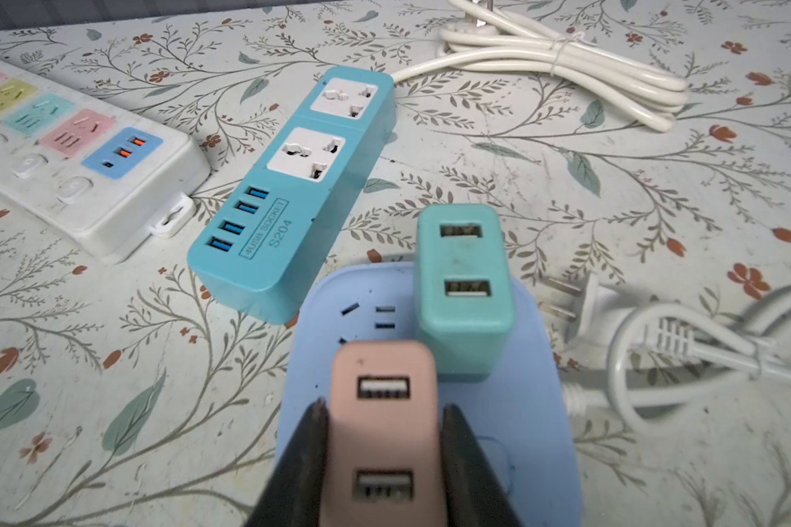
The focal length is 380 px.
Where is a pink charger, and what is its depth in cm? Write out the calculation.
Location: (384, 497)
Endpoints: (327, 447), (439, 447)
Size in pixels = 439 - 327 = 112 px
True size ≈ 2.3 cm
Distance from the camera = focal length × true size / size in pixels = 380 × 2.3 / 112 = 7.8 cm
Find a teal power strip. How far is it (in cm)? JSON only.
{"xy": [257, 254], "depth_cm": 17.0}
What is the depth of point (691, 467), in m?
0.138
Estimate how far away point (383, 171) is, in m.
0.238
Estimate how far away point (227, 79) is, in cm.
31.2
